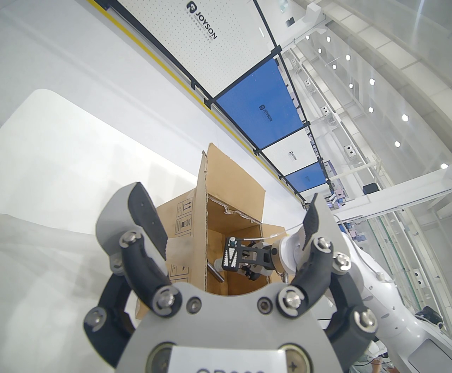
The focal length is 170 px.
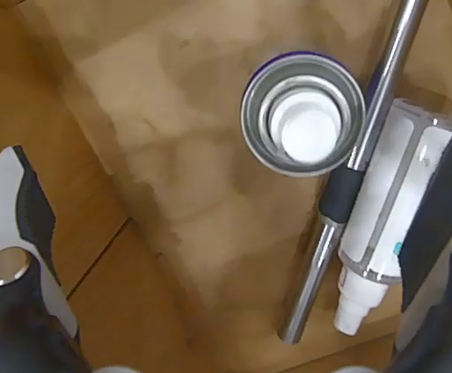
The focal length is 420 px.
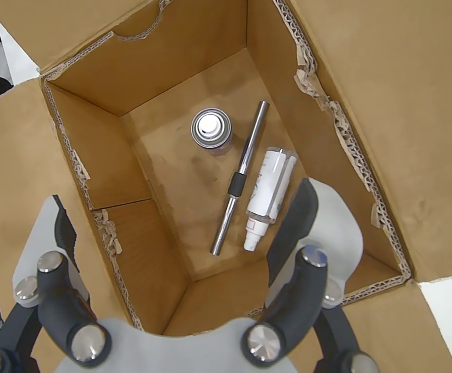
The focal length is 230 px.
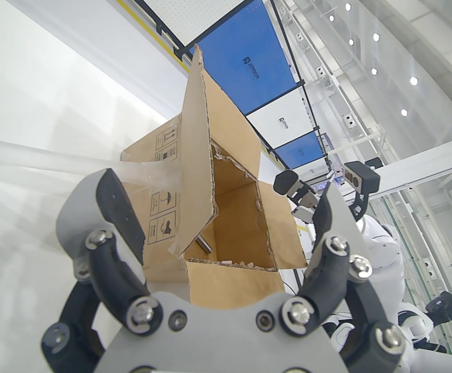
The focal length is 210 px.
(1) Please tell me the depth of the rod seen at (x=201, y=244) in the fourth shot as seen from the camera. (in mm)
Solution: approx. 521 millimeters
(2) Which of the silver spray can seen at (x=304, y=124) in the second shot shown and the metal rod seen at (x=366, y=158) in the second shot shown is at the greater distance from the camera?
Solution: the metal rod
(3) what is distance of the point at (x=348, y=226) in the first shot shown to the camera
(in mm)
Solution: approx. 6593 millimeters
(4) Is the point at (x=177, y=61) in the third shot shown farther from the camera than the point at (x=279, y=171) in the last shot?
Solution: no
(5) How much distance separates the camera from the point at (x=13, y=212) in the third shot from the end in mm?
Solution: approx. 101 millimeters
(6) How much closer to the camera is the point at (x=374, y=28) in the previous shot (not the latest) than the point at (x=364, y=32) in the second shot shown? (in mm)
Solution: 55 millimeters
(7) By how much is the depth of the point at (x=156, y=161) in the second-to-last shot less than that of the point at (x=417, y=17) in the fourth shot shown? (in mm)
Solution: 4692 millimeters
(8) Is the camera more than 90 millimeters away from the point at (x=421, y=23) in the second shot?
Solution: yes
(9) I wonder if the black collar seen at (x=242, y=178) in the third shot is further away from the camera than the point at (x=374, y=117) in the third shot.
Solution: yes
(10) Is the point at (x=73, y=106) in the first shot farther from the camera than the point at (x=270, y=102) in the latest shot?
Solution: no
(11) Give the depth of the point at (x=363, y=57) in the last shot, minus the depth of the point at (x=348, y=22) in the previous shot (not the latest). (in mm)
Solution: 6582 millimeters
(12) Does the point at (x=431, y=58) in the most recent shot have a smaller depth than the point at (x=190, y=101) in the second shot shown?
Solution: no
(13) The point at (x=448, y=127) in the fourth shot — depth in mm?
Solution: approx. 5482 millimeters
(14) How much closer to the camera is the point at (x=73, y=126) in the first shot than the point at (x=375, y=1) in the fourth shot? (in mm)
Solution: 5426 millimeters
